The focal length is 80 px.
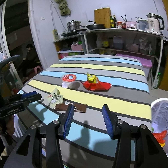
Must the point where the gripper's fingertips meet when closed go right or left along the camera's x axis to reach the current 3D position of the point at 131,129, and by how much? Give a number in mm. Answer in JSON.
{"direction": "right", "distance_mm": 43}

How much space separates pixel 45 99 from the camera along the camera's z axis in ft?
0.866

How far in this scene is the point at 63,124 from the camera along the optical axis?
0.242 feet

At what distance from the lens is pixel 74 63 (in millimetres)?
476

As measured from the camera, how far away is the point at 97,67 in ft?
1.255

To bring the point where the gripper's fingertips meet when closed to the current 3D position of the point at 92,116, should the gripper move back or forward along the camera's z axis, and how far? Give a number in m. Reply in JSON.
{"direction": "forward", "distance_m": 0.053}

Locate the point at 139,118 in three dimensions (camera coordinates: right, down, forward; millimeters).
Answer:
(130, 80, 142)

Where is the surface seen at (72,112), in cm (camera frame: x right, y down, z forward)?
(-1.7, 4.0, 10.7)

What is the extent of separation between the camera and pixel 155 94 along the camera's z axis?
72.5 centimetres

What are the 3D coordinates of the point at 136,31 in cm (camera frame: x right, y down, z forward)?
(55.7, -57.9, 57.8)

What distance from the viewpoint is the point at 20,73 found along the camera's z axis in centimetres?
173.4

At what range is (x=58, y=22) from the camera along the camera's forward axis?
1.235m

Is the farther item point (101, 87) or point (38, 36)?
point (38, 36)

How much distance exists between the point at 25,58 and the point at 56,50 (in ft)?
3.646

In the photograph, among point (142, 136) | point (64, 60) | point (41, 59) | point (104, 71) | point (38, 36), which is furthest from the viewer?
point (41, 59)

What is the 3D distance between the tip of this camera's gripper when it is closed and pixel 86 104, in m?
0.089

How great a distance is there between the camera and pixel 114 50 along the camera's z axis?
1.175 m

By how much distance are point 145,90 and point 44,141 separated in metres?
0.322

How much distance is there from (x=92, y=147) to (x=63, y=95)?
0.175m

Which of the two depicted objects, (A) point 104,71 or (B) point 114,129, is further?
(A) point 104,71

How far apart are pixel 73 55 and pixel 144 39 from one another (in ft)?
3.871

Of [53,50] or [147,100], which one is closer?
[147,100]

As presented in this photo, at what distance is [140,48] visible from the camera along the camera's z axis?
2.780 ft

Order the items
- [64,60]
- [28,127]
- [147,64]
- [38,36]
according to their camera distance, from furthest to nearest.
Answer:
[38,36]
[147,64]
[64,60]
[28,127]

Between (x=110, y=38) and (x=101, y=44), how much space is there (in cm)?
20.7

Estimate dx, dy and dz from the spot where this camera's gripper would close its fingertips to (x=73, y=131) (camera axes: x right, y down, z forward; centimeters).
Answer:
(-3.0, 6.6, 2.8)

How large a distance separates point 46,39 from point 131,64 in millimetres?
1496
